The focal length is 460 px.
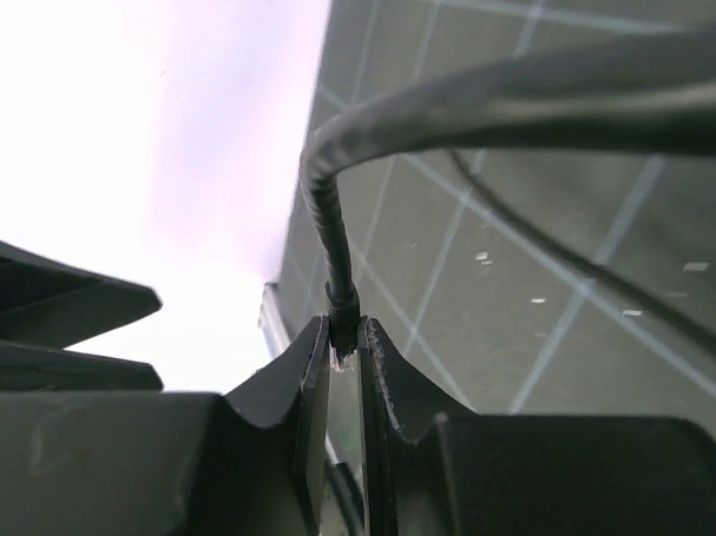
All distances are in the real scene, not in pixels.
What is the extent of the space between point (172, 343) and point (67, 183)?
294 millimetres

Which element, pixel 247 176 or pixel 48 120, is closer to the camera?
pixel 48 120

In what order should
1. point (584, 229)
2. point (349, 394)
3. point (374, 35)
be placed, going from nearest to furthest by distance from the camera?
point (584, 229)
point (374, 35)
point (349, 394)

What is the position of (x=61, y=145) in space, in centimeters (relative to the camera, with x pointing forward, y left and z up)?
(52.9, 34.5, 14.3)

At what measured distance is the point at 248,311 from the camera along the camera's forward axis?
0.752 metres

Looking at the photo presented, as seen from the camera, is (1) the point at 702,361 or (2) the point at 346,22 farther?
(2) the point at 346,22

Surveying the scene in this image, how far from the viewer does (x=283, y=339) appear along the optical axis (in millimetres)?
634

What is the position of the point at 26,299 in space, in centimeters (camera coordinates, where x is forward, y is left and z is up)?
(20.2, 14.8, -1.4)

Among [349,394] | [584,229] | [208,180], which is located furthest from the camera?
[208,180]

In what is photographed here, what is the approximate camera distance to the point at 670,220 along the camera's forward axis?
7.02 inches

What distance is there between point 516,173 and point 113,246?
552mm

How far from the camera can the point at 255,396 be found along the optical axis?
81mm

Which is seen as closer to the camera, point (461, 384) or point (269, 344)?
point (461, 384)

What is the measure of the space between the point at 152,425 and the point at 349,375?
42.7 centimetres

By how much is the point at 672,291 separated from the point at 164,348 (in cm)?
71.6

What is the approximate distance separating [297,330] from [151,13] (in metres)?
0.400

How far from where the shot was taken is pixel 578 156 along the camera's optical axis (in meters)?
0.216

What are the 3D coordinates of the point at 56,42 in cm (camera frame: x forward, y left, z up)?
(47.8, 31.7, 23.6)

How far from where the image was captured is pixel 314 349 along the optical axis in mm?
112

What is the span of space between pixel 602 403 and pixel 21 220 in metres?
0.640

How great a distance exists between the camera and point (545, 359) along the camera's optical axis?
23.3cm

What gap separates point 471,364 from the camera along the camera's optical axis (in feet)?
0.936

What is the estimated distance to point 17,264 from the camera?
0.648 ft
